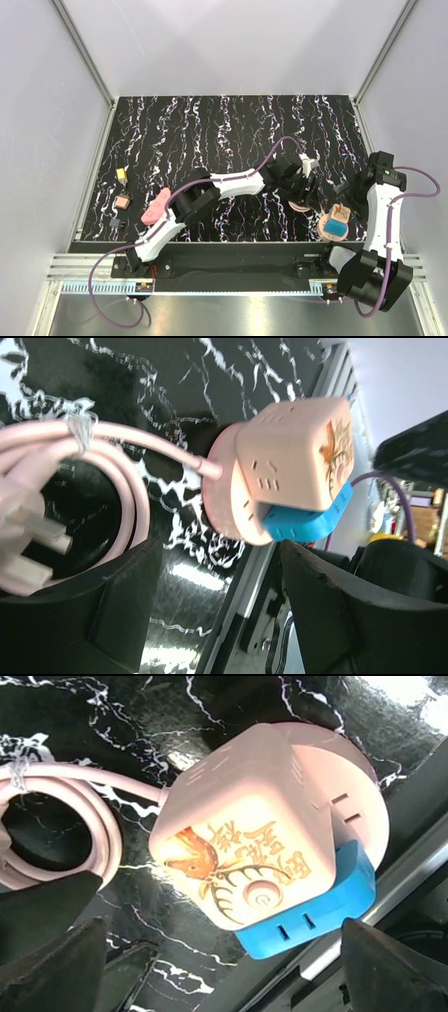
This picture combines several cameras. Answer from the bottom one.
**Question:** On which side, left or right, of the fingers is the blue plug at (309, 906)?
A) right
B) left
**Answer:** A

